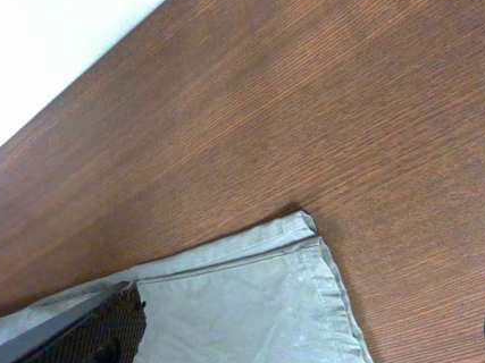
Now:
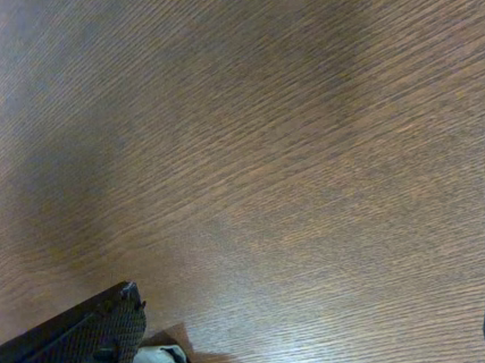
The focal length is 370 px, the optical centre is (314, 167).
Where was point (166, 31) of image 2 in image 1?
[304, 73]
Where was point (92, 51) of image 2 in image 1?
[237, 89]
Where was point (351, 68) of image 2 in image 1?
[450, 94]
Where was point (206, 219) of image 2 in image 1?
[325, 213]
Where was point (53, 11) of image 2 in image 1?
[208, 62]
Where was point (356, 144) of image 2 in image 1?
[454, 146]
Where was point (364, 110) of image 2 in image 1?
[459, 122]
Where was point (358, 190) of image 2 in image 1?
[456, 179]
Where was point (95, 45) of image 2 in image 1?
[241, 85]
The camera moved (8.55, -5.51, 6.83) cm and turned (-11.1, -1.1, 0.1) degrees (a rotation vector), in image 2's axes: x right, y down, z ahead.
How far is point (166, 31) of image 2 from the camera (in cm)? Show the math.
Match in image 1: (304, 73)
Lens distortion: small
Without the rotation = (304, 73) rotated by (11.1, 1.1, -0.1) degrees = (310, -8)
Disparity in x = 310 - 166 = 144 px
Pixels from centre = 310 - 314 = -4 px
Depth = (focal length · move right - pixels from centre · move ahead) / disparity = (370 · 8.55 - (-4) · 6.83) / 144 = (3163.5 - (-27.32)) / 144 = 3190.82 / 144 = 22.2 cm
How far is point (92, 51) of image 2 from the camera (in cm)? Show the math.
Match in image 1: (237, 89)
Lens distortion: small
Without the rotation = (237, 89) rotated by (11.1, 1.1, -0.1) degrees = (240, 11)
Disparity in x = 240 - 92 = 148 px
Pixels from centre = 240 - 314 = -74 px
Depth = (focal length · move right - pixels from centre · move ahead) / disparity = (370 · 8.55 - (-74) · 6.83) / 148 = (3163.5 - (-505.42)) / 148 = 3668.92 / 148 = 24.8 cm
